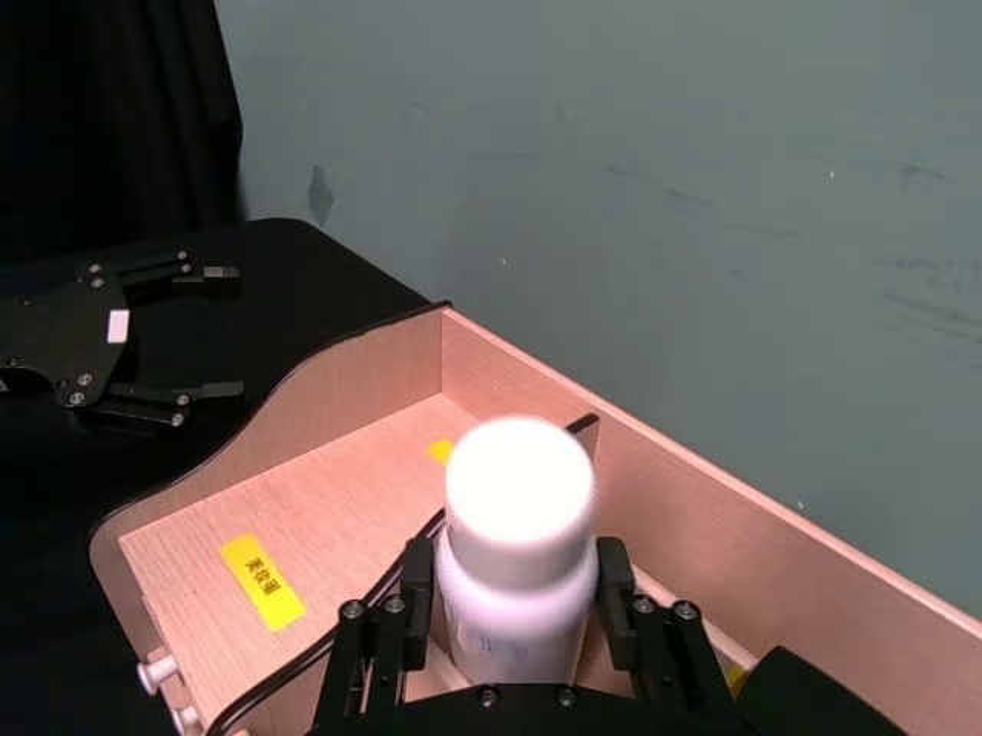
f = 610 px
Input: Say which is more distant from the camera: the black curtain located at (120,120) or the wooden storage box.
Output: Depth comparison of the black curtain located at (120,120) and the wooden storage box: the farther is the black curtain.
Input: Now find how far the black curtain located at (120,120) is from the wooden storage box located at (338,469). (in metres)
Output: The estimated distance from the black curtain located at (120,120) to the wooden storage box located at (338,469) is 0.77 meters.
